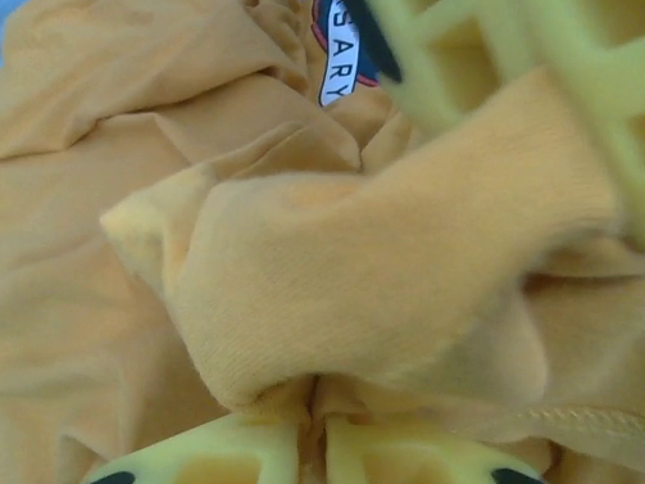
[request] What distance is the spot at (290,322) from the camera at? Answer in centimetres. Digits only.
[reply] 6.2
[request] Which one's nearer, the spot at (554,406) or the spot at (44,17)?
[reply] spot at (554,406)
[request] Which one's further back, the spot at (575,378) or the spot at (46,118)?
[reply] spot at (46,118)
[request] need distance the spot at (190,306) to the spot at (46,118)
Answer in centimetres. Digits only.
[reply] 29.6
